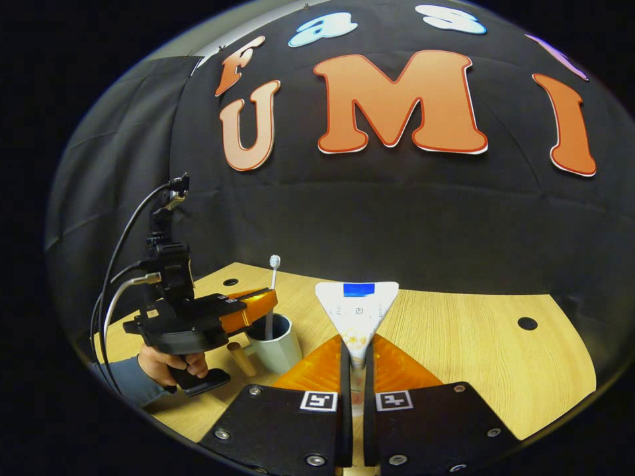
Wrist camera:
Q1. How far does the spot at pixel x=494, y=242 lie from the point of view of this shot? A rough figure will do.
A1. approximately 30cm

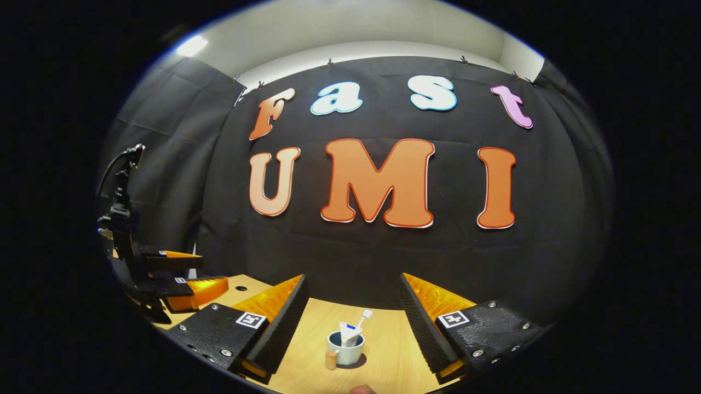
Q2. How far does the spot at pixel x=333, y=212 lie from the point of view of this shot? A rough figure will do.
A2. approximately 51cm

